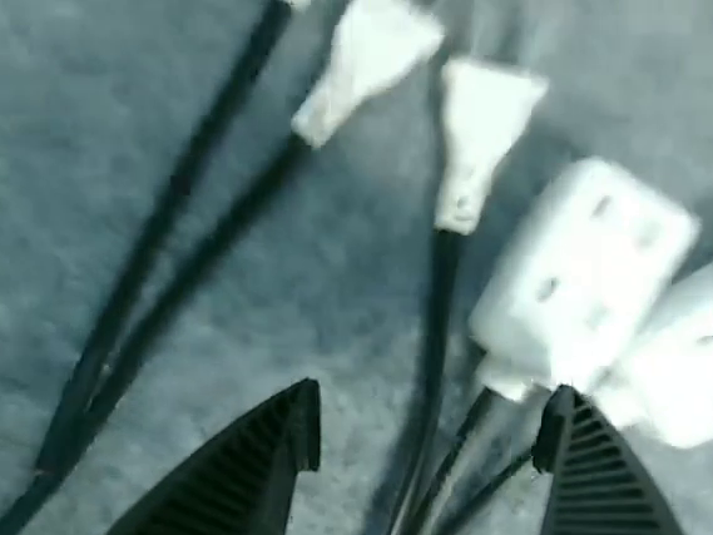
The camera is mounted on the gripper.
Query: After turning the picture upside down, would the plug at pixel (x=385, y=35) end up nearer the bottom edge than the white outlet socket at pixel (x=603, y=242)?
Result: Yes
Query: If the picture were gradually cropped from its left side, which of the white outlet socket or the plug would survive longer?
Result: The white outlet socket
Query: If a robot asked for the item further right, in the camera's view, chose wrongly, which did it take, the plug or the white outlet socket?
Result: The plug
